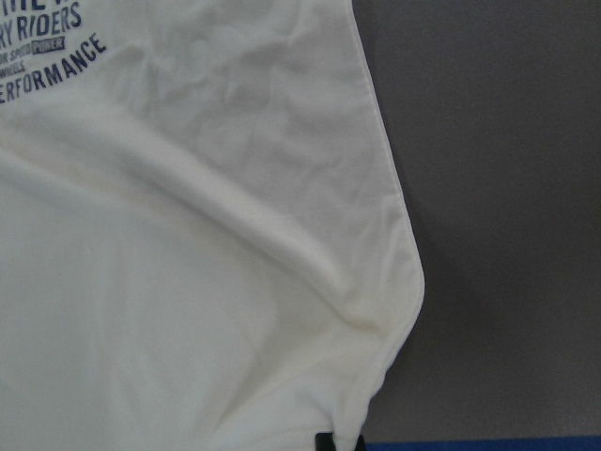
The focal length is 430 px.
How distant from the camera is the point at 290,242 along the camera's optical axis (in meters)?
0.203

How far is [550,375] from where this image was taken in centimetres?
18.6

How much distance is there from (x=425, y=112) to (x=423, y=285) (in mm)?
76

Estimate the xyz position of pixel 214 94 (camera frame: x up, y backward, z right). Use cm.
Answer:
(6.2, -20.8, -4.2)

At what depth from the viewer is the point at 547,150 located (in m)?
0.181

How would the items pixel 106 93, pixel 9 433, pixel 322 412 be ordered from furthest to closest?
pixel 9 433 > pixel 106 93 > pixel 322 412

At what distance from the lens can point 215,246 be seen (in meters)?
0.212

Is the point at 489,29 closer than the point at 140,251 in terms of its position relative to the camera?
Yes

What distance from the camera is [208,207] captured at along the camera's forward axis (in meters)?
0.210

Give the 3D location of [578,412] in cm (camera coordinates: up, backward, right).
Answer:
(-8.1, -18.5, 11.9)

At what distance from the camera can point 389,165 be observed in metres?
0.194

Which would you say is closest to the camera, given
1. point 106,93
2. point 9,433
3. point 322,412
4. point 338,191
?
point 322,412

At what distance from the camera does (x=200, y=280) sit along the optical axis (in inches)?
8.50

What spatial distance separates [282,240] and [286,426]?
81mm

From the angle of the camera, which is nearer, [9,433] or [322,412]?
[322,412]

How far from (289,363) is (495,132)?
0.140m

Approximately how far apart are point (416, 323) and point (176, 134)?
0.477ft

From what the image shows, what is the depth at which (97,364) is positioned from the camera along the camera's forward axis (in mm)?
233

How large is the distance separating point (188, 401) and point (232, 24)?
7.39 inches

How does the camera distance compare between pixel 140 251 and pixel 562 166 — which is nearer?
pixel 562 166

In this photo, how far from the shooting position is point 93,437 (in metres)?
0.238

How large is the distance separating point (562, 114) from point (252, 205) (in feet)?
0.455

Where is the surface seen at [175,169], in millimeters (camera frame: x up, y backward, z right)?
(27, -211, -62)
